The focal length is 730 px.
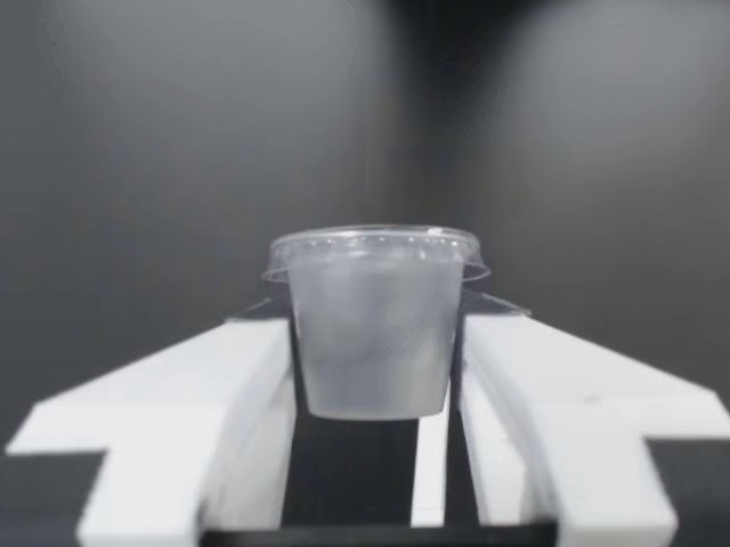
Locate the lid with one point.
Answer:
(376, 242)

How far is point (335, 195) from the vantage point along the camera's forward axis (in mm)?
259

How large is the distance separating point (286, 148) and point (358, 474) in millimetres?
120

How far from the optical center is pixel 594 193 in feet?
0.817

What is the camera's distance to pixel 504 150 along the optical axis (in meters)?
0.254

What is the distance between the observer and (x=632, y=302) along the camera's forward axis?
9.59 inches

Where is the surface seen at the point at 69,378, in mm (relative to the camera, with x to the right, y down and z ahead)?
(-103, 36, 236)

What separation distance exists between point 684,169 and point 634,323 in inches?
2.22

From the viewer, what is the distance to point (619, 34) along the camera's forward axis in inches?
10.20

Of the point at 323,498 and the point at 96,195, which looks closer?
the point at 323,498

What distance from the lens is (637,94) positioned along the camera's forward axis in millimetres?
255

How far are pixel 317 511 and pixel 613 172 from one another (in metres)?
0.148

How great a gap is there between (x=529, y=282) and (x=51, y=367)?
0.161 metres

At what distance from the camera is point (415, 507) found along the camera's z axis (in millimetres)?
211

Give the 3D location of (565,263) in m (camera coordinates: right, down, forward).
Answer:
(0.060, -0.002, 0.246)

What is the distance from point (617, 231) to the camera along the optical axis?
0.810 feet
